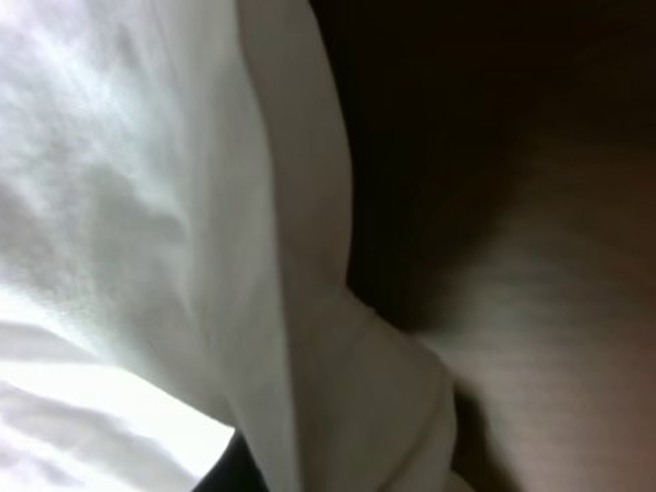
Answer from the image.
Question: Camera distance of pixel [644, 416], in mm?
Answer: ~88 mm

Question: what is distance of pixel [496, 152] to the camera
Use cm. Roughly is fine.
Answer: ~7 cm

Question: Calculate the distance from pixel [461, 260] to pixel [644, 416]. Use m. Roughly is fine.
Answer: ~0.05 m

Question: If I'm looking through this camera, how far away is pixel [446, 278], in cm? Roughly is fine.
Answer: ~8 cm

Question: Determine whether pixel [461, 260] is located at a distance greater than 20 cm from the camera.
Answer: No

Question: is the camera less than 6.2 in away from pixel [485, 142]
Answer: Yes

